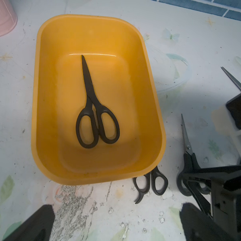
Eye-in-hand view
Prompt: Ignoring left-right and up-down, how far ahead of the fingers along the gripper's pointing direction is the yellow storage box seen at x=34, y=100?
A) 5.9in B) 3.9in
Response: B

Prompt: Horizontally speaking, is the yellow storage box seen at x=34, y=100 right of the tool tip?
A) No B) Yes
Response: A

